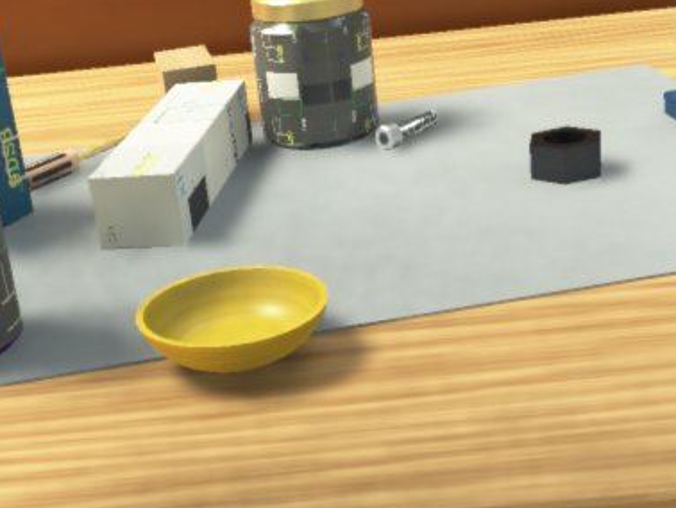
Is it the case that the jar seen at (x=313, y=63) lies farther from the camera than the bowl seen at (x=233, y=317)? Answer yes or no.
Yes
Need depth of the screwdriver seen at (x=65, y=163) from the camera.
It's about 804 millimetres away.
Can you tell if point (x=242, y=108) is closer to the camera than point (x=236, y=52)? Answer yes or no.
Yes
Range to point (x=331, y=263)?
I'd say 628 millimetres.
